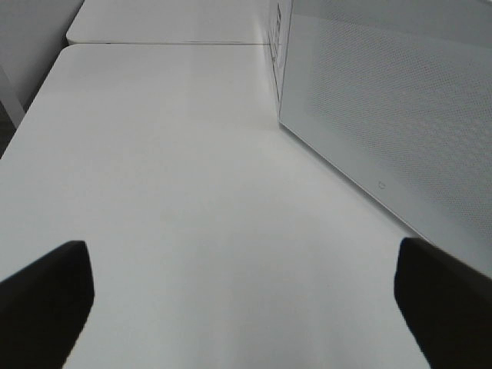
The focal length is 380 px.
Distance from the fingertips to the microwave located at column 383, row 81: 295 mm.
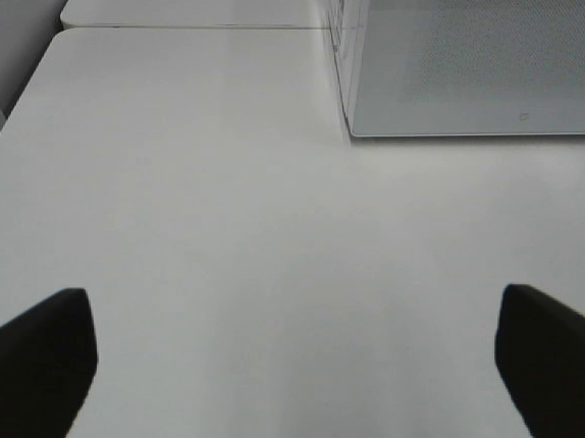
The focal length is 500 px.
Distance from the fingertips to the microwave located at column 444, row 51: 382 mm.
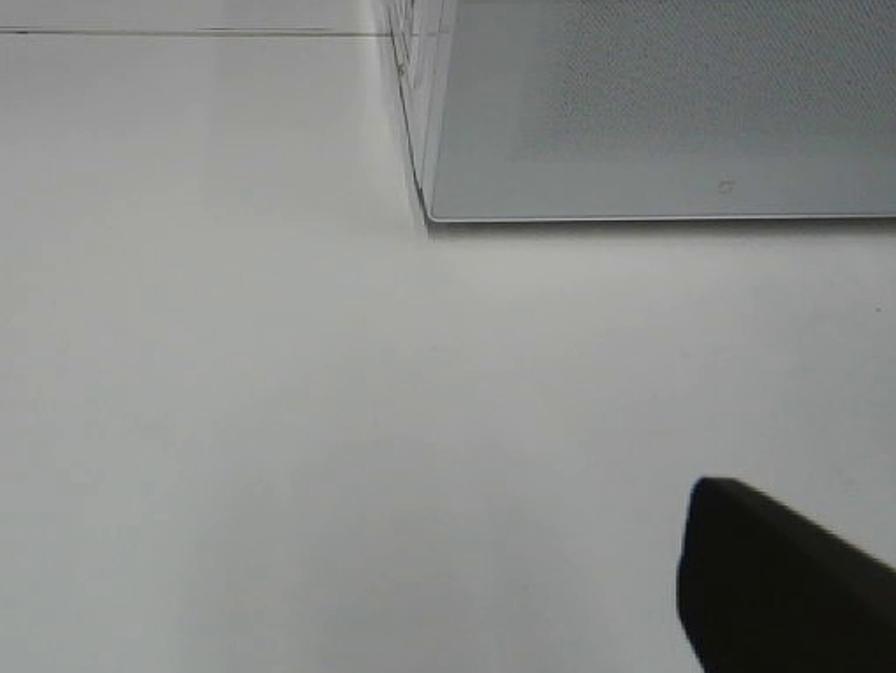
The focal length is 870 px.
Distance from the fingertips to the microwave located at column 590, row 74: 383 mm.
